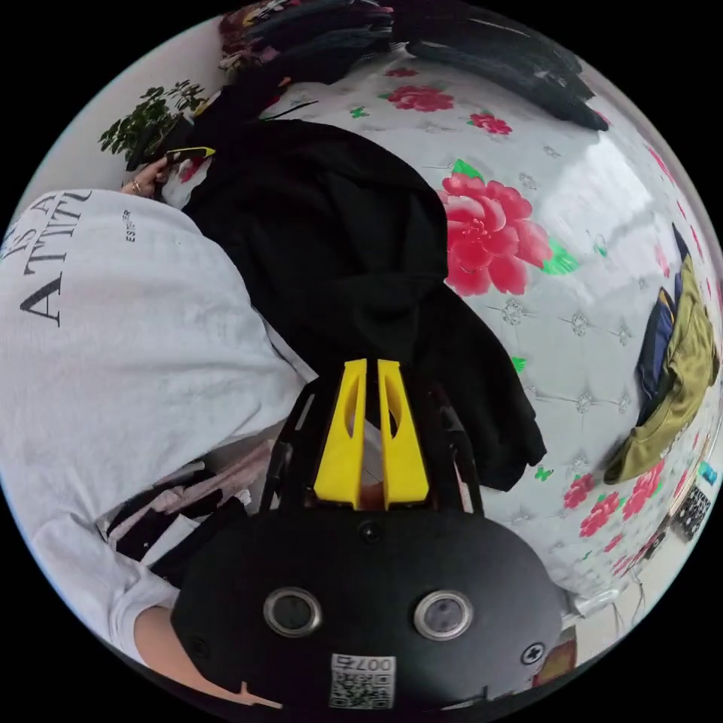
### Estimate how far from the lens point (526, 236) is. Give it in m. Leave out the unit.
0.207

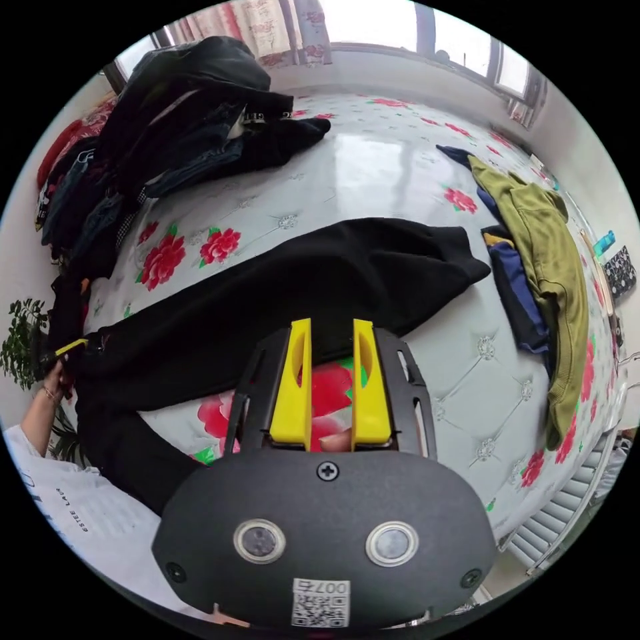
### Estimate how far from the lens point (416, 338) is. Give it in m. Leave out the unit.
0.209

